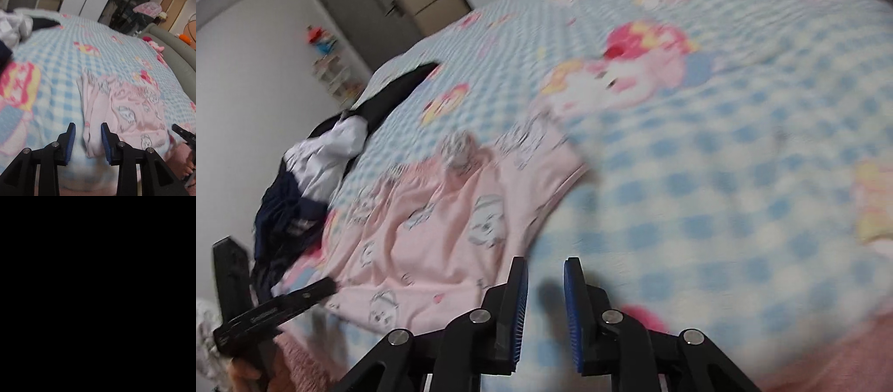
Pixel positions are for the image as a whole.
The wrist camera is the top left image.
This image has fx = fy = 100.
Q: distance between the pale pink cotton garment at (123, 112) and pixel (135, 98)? Around 6.9 cm
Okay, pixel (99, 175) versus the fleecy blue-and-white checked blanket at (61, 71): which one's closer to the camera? Pixel (99, 175)
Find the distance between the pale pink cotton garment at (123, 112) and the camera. Around 17.3 cm
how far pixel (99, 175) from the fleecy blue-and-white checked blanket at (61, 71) Around 20.9 cm
